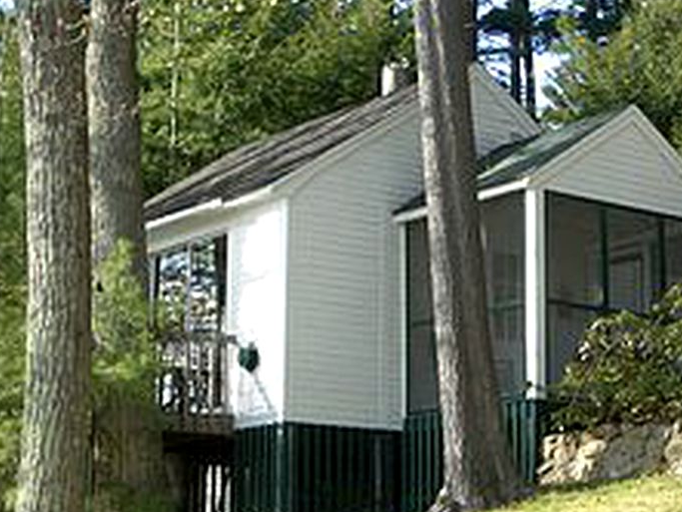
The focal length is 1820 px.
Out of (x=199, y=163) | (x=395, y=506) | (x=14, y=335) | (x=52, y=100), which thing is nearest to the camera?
(x=52, y=100)

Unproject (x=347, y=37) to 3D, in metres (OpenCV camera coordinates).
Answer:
(0.11, -3.35, 27.91)

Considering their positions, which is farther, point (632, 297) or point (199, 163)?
point (199, 163)

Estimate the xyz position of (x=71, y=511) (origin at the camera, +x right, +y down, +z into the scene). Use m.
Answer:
(-1.73, 1.64, 11.79)

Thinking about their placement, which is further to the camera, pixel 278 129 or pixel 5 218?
pixel 278 129

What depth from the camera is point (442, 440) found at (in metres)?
18.1

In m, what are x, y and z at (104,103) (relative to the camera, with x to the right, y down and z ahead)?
(-2.30, -1.49, 17.78)

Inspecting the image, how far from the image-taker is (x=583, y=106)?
2607 cm

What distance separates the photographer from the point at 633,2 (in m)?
28.4

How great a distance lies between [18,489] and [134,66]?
696 centimetres

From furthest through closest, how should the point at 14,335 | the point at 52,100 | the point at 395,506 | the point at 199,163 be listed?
the point at 199,163, the point at 395,506, the point at 14,335, the point at 52,100

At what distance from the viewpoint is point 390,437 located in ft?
62.2

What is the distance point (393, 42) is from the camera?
1124 inches

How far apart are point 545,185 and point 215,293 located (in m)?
3.99

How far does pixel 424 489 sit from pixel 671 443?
329 centimetres

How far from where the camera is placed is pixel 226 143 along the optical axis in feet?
88.1

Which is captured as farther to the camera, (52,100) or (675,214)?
(675,214)

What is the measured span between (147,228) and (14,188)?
5.63 ft

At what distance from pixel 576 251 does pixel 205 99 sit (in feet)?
28.7

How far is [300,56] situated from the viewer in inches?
1088

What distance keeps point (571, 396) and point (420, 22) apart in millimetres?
3791

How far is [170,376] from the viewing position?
62.3ft

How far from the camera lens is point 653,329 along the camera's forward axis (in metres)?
16.7
